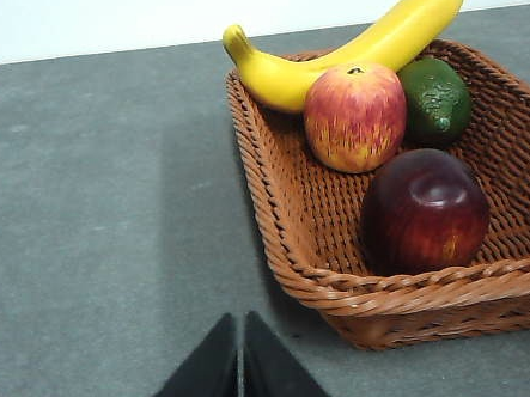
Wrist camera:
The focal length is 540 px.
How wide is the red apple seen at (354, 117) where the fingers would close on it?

66 mm

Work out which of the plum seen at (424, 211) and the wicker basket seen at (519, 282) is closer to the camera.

the wicker basket

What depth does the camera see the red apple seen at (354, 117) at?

344 mm

